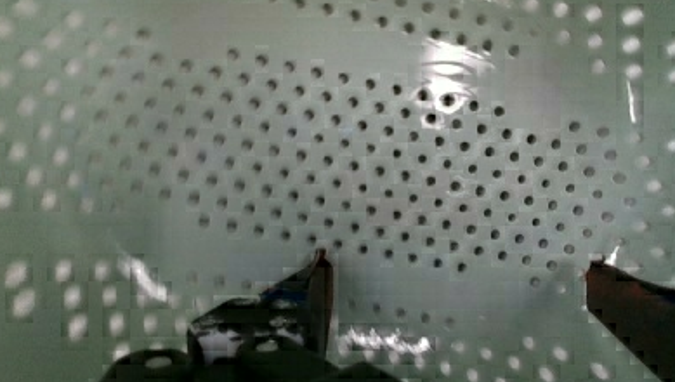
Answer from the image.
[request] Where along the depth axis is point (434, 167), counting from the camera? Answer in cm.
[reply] 17.8
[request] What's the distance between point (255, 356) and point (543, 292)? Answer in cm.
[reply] 11.4
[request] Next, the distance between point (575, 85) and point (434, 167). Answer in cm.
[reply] 5.3
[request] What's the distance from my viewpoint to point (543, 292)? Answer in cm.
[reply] 17.8
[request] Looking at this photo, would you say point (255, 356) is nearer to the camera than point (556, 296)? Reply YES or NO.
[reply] YES
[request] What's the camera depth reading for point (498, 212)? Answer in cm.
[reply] 17.8
